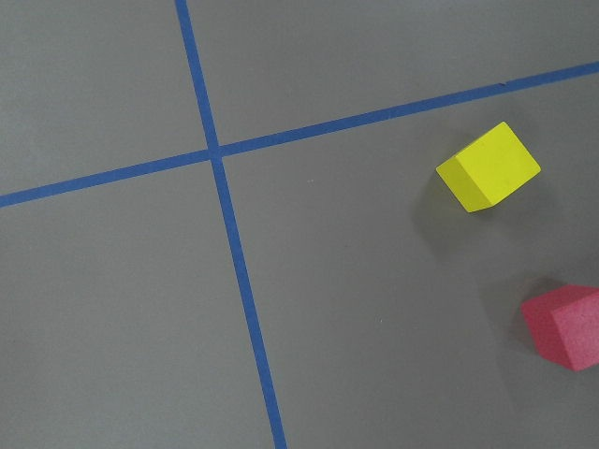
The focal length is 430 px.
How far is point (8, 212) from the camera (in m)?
0.384
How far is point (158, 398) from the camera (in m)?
0.378
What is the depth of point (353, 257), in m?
0.386
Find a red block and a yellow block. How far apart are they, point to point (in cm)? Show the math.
Red block: at (562, 317), depth ≈ 33.7 cm
Yellow block: at (496, 164), depth ≈ 34.1 cm
Gap in the image plane ≈ 13.0 cm
Depth gap = 34.1 - 33.7 = 0.4 cm
Total distance = √(gap in the image plane² + depth gap²) = √(13.0² + 0.4²) = 13.0 cm
